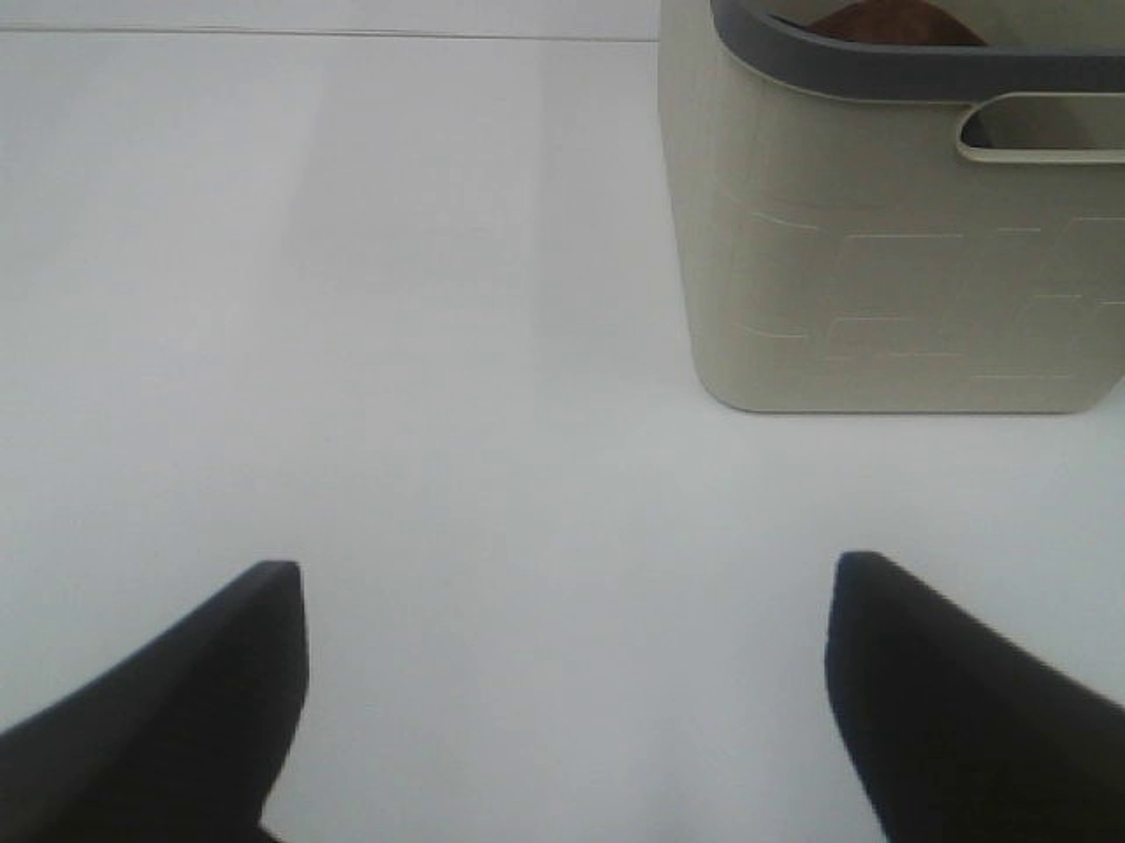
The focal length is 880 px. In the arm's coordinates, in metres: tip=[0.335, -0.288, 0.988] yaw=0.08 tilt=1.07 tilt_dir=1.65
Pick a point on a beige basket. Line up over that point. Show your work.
Beige basket: pixel (879, 264)
Going straight down, the gripper lands: below the image
Offset right in the image ≈ 0.134 m
Offset up in the image ≈ 0.215 m
Image right, in the arm's axes = (cos(yaw), sin(yaw)) = (cos(0.08), sin(0.08)) = (0.997, 0.080)
Image up, in the arm's axes = (-sin(yaw), cos(yaw)) = (-0.080, 0.997)
Move = offset right · image right + offset up · image up = 0.134 · (0.997, 0.080) + 0.215 · (-0.080, 0.997) = (0.116, 0.225) m
Target = tip + move = (0.335, -0.288) + (0.116, 0.225) = (0.451, -0.063) m
Distance to move = √(0.116² + 0.225²) = 0.253 m
Already lined up (within 0.02 m)? 0.253 ≥ 0.02, so no
